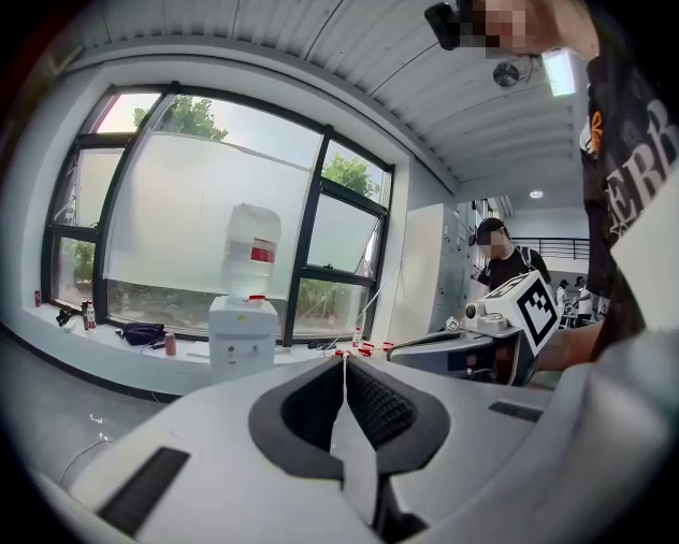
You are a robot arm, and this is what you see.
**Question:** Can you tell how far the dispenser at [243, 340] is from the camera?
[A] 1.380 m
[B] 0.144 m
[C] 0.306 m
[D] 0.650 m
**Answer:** D

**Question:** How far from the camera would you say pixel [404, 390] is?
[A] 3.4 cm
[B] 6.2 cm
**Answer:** B

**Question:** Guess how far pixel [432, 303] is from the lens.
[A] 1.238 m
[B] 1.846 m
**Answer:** A

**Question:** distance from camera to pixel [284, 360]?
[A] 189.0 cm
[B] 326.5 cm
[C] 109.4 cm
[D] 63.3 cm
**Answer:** C

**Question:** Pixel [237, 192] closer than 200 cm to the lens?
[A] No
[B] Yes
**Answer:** B

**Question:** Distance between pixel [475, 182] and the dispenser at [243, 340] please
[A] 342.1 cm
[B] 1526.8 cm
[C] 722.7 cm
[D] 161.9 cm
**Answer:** A

